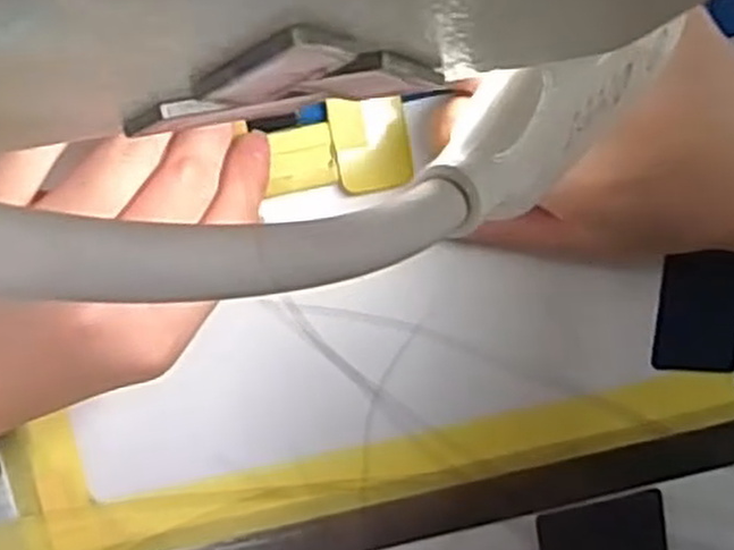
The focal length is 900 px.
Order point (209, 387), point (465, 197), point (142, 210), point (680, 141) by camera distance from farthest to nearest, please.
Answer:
1. point (209, 387)
2. point (680, 141)
3. point (142, 210)
4. point (465, 197)

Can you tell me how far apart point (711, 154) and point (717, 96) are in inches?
0.67

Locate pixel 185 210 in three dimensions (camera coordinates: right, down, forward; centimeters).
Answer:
(-4.8, -1.7, 23.9)

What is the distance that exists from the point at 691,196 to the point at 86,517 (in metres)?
0.224

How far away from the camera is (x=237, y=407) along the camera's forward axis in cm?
34.1

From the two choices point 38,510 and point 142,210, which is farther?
point 38,510

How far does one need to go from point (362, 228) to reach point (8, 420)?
0.173 meters

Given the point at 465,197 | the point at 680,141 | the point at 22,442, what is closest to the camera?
the point at 465,197

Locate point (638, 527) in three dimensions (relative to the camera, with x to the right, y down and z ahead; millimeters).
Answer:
(106, 99, 350)

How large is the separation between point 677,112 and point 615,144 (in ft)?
0.078

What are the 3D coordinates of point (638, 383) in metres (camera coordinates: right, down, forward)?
(0.103, 0.042, 0.342)

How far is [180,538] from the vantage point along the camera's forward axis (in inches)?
12.69

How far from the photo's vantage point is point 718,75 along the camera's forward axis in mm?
274

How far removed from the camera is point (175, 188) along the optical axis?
238mm

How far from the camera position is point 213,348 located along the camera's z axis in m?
0.338

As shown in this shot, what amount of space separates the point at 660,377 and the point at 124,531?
0.207 metres

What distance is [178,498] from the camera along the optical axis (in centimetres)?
31.9

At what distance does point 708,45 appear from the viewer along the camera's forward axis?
0.273 meters

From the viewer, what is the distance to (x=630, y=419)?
34.3 cm

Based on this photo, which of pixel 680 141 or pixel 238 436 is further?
pixel 238 436

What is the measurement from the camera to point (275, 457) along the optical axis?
343mm

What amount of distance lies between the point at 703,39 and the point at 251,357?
18.9cm

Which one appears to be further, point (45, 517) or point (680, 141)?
point (45, 517)
